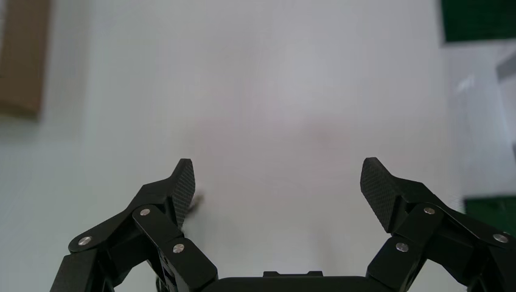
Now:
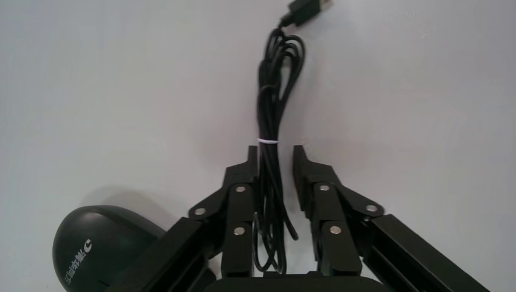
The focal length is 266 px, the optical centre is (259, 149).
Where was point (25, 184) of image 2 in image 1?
out of view
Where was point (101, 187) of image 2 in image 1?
out of view
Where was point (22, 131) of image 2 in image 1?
out of view
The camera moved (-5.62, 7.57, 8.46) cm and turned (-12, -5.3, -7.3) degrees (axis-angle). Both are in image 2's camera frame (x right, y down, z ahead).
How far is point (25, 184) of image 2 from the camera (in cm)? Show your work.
Same point in image 1: out of view, so can't triangulate
Estimated depth ≈ 75.5 cm
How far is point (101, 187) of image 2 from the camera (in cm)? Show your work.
Same point in image 1: out of view, so can't triangulate
Estimated depth ≈ 71.9 cm
